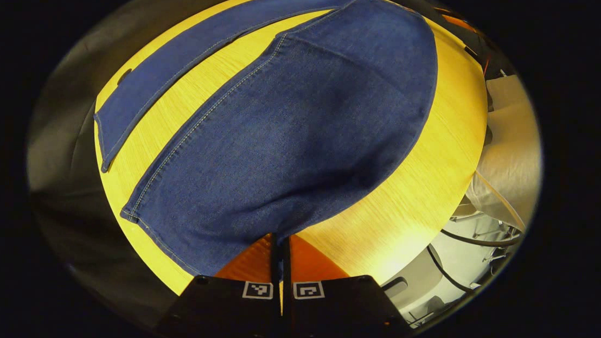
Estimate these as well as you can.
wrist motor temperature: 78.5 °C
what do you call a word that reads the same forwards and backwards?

a palindrome

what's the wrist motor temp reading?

The wrist motor is at 78.5 °C.

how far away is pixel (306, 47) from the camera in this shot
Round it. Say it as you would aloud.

six inches

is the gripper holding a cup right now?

no, there's no cup

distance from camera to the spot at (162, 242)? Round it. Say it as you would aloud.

five inches

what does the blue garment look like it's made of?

It looks like it's made of denim.

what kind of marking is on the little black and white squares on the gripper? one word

fiducial

